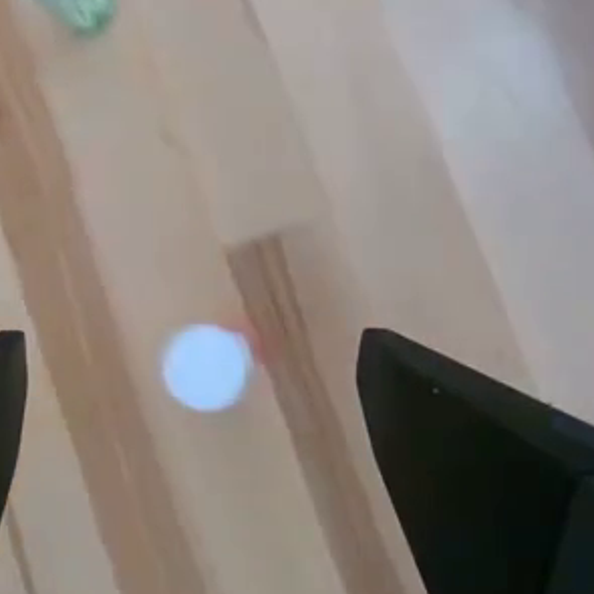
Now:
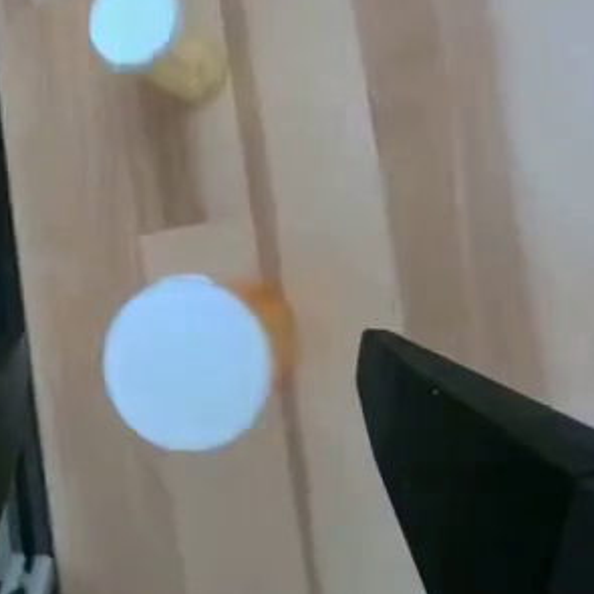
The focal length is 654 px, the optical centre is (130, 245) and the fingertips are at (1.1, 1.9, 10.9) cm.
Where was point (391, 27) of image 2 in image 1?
[6, 168]
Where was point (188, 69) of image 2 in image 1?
out of view
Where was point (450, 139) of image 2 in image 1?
[56, 246]
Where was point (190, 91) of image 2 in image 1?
out of view
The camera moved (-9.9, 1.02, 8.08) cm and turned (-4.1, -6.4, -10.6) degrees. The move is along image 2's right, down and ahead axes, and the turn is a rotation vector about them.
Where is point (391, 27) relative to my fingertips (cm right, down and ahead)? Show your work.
Same point in image 1: (6, 168)
Lens distortion: small
With the camera's turn undone = (6, 168) rotated by (4.1, 6.4, 10.6) degrees = (99, 107)
Shift in x = 99 - 391 = -292 px
Pixels from centre = 99 - 130 = -31 px
Depth = (focal length * move right - pixels from centre * move ahead) / shift = (654 * (-9.9) - (-31) * 8.08) / (-292) = (-6474.6 - (-250.48)) / (-292) = -6224.12 / (-292) = 21.3 cm
Right of the camera = (x - centre x) * depth / focal length = (391 - 130) * 21.3 / 654 = 8.5 cm
Down from the camera = (y - centre y) * depth / focal length = (27 - 245) * 21.3 / 654 = -7.1 cm
Offset = (right, down, depth) - fingertips = (8.5, -7.1, 21.3) - (1.1, 1.9, 10.9) = (7.4, -9.0, 10.4) cm
If I closed now, would that point be between the fingertips? no
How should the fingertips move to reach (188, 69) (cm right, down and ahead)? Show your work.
Same point in image 1: out of view, so can't triangulate
Depth by eye ~ 21.7 cm
Right of the camera = (x - centre x) * depth / focal length = (188 - 130) * 21.7 / 654 = 1.9 cm
Down from the camera = (y - centre y) * depth / focal length = (69 - 245) * 21.7 / 654 = -5.8 cm
Offset = (right, down, depth) - fingertips = (1.9, -5.8, 21.7) - (1.1, 1.9, 10.9) = (0.8, -7.7, 10.8) cm
If I closed now, would that point be between the fingertips? no
